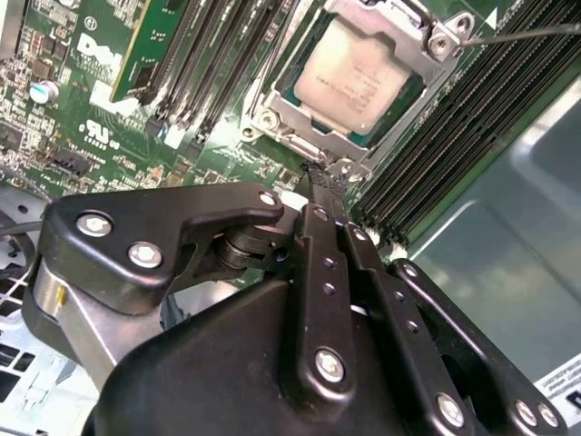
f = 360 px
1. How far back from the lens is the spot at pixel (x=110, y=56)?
around 0.163 m
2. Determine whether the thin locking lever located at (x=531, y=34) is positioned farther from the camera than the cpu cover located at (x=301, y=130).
nope
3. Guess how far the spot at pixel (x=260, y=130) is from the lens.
around 0.177 m
